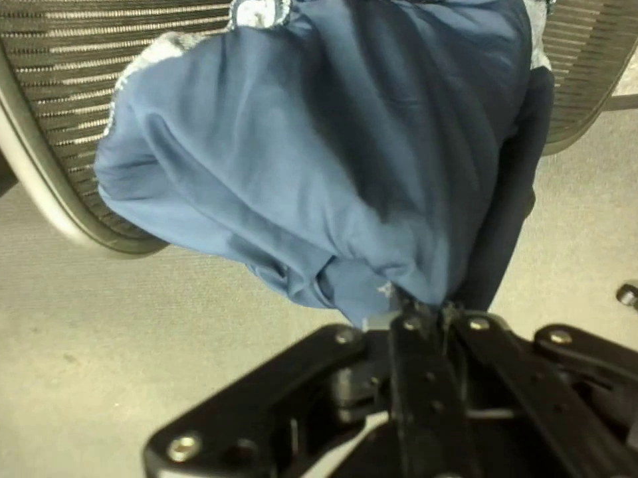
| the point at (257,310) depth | 1613 millimeters |
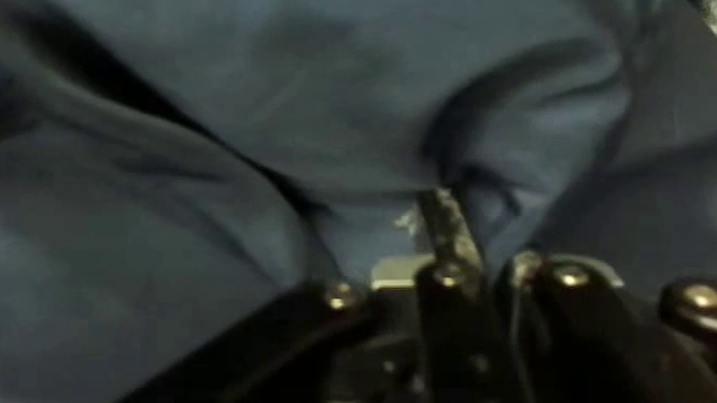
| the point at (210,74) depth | 154 millimeters |
